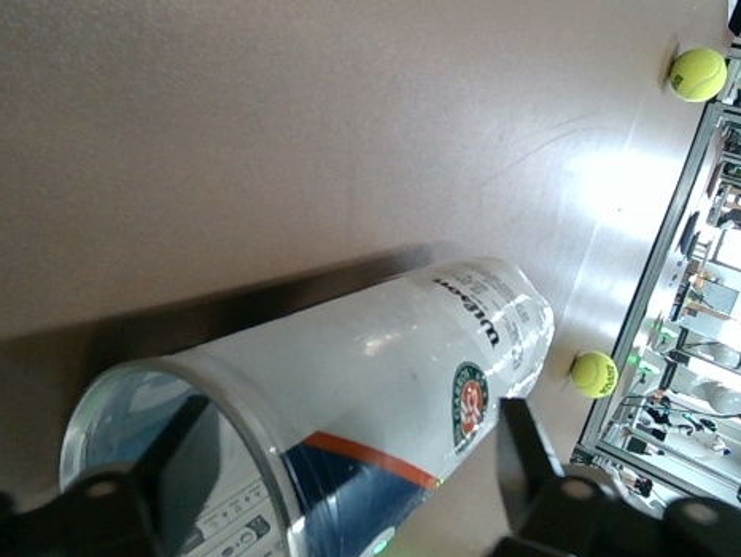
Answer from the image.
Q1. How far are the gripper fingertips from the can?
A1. approx. 1.3 centimeters

